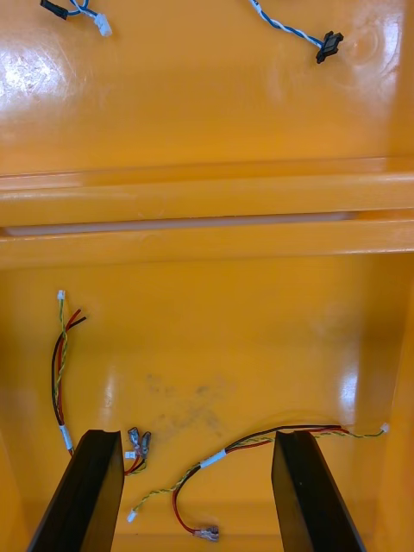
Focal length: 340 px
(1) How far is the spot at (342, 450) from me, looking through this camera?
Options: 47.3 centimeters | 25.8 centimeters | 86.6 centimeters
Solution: 25.8 centimeters
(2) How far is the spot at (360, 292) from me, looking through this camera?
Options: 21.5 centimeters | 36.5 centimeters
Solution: 21.5 centimeters
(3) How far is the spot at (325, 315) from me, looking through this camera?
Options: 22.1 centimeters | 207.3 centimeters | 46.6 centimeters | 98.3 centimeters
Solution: 22.1 centimeters
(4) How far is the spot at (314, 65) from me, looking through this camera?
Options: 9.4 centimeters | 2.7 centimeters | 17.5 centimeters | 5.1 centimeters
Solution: 17.5 centimeters
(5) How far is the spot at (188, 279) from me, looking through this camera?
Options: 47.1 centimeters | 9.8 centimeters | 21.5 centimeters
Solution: 21.5 centimeters
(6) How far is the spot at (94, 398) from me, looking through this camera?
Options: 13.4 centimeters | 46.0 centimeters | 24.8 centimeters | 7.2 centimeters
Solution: 24.8 centimeters
